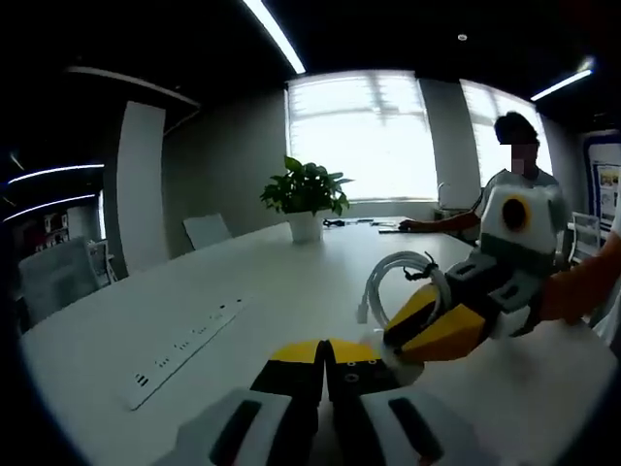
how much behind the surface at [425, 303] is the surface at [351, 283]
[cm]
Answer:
27.8
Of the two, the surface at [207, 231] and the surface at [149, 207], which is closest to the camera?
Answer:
surface at [207, 231]
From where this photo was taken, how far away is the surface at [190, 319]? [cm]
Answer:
26.5
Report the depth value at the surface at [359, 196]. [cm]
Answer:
228.4
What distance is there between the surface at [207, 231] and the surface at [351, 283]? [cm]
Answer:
116.9
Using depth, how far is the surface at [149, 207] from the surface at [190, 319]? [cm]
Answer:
253.3
